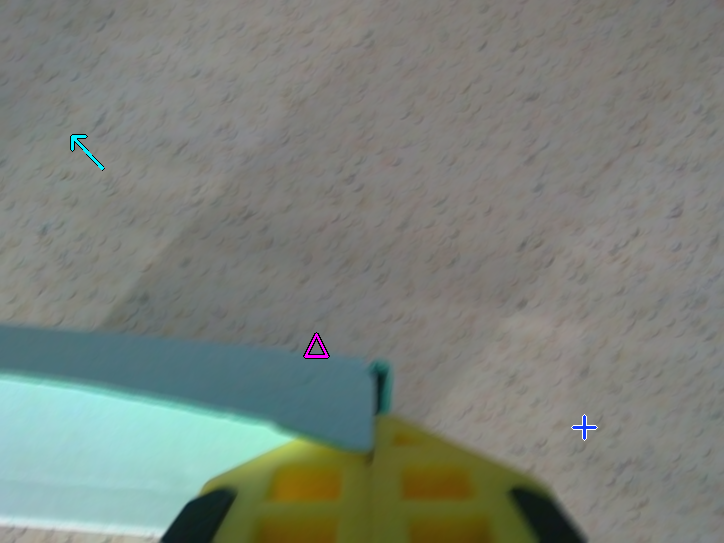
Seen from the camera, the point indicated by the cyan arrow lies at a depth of 25.6 centimeters.
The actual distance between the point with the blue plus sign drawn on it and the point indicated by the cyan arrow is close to 31.5 centimeters.
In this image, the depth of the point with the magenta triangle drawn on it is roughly 21.4 centimeters.
